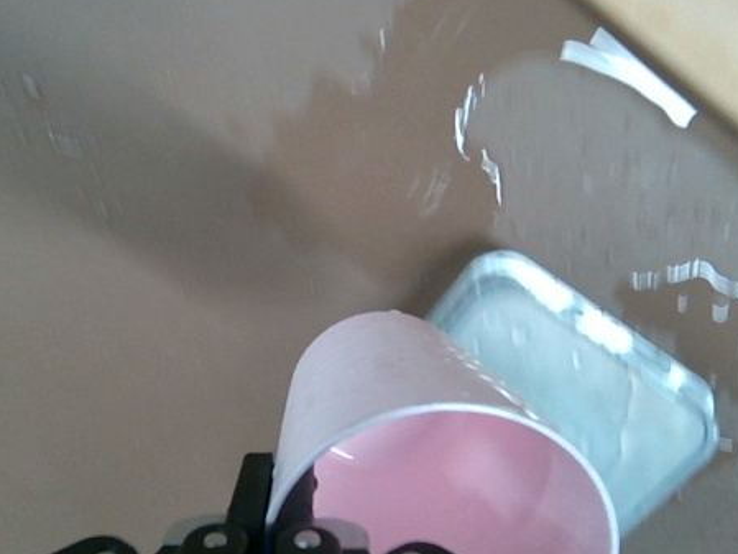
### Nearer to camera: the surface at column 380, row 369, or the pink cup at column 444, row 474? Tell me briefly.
the surface at column 380, row 369

